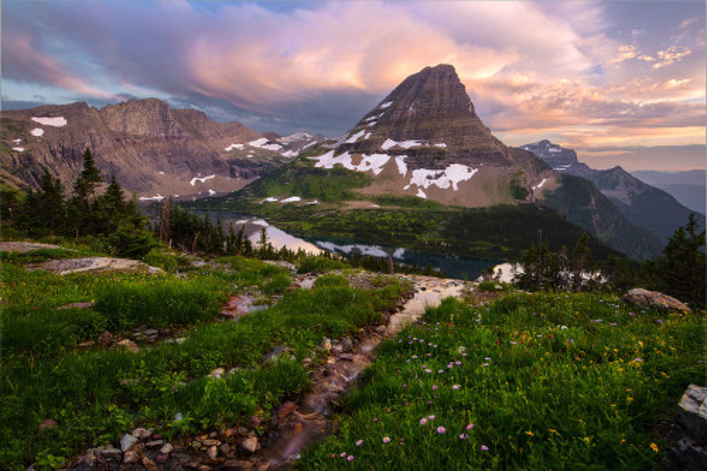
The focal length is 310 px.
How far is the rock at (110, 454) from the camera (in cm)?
382.9
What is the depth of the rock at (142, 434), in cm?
421.1
